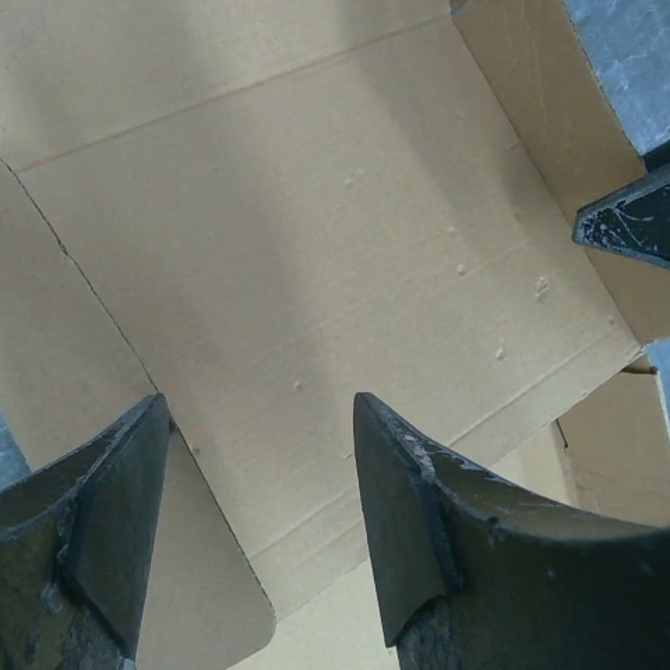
fingers closest to the cardboard at (62,370) or the box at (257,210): the cardboard
